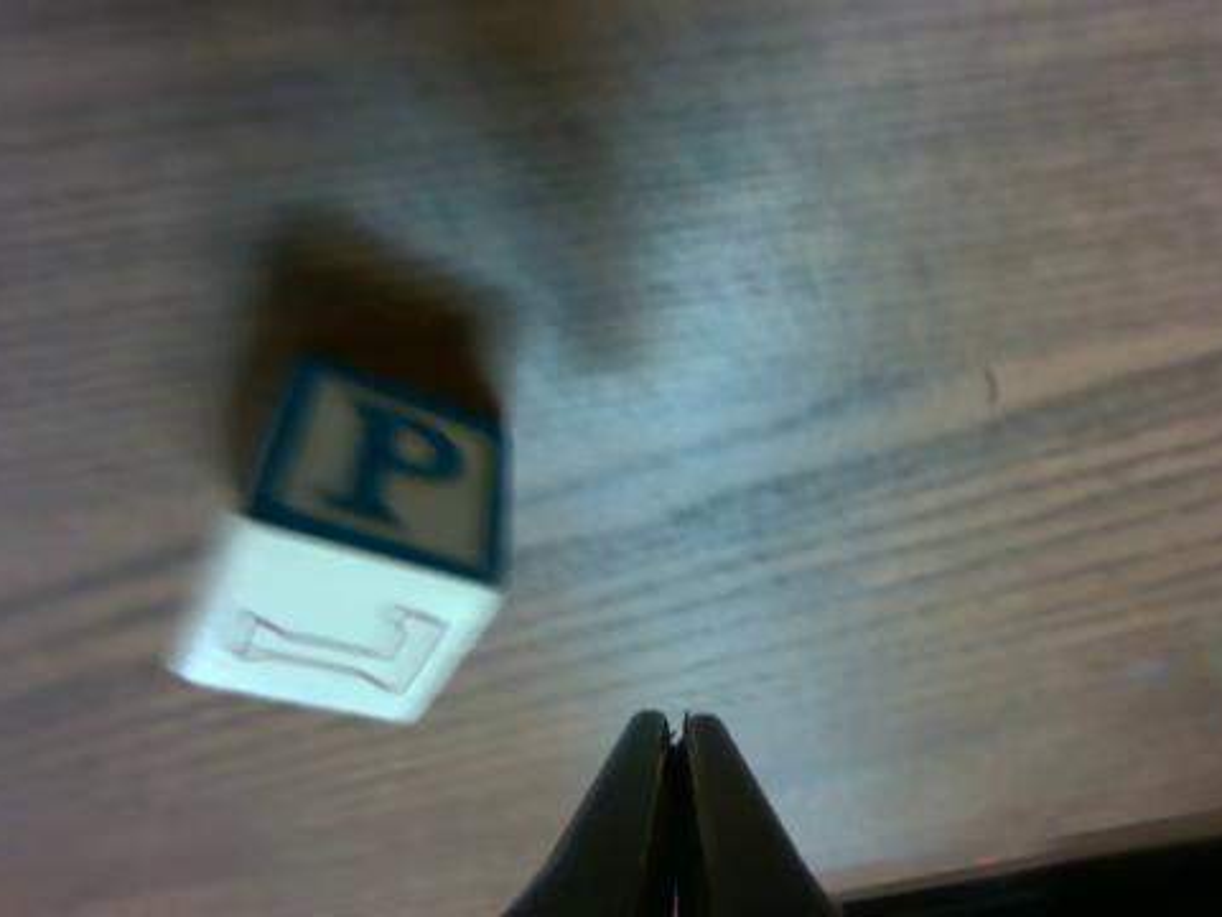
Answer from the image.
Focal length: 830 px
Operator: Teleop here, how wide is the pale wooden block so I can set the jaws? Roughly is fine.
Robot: About 29 mm
